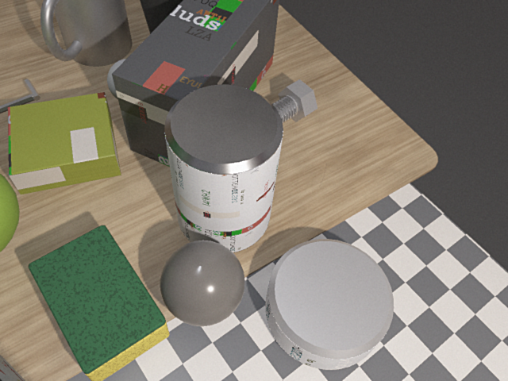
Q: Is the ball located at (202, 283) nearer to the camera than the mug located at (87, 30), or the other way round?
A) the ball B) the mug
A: A) the ball
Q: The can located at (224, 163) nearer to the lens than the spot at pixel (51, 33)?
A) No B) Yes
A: B) Yes
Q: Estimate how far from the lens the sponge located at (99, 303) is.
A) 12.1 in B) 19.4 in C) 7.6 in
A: A) 12.1 in
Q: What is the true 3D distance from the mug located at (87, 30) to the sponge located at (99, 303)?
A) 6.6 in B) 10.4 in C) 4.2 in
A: B) 10.4 in
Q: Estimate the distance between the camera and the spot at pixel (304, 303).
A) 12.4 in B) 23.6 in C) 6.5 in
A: A) 12.4 in
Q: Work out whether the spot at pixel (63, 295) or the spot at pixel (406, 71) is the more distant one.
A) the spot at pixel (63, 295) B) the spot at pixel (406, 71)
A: B) the spot at pixel (406, 71)
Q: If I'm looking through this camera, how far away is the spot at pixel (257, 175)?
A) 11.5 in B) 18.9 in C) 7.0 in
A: A) 11.5 in
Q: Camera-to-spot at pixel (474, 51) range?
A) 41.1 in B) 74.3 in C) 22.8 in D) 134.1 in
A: B) 74.3 in
